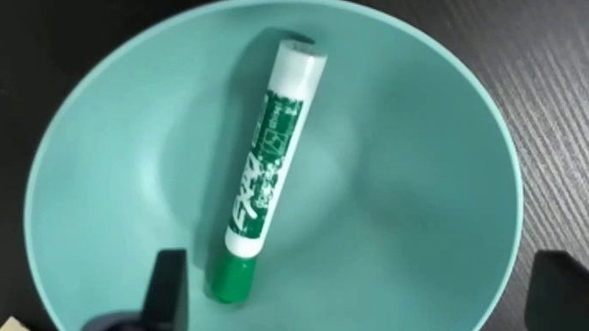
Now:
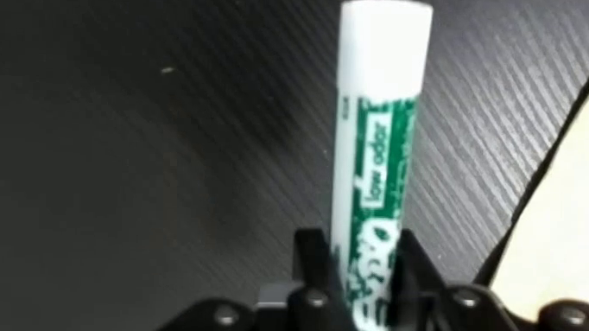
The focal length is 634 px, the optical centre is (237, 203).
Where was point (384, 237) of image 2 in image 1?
moved
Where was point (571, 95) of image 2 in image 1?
out of view
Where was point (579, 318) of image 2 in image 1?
on the gripper
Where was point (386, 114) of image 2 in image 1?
moved
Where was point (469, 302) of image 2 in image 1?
on the gripper
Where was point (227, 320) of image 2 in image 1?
on the gripper
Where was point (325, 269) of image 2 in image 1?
on the gripper
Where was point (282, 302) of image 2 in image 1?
on the gripper
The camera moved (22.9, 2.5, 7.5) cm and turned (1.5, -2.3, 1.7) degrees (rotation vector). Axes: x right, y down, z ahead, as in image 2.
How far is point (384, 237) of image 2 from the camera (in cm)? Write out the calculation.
Same point in image 1: it moved, so can't triangulate
Depth ~ 15.0 cm
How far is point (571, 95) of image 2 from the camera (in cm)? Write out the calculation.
Same point in image 1: out of view, so can't triangulate
Depth ~ 19.8 cm
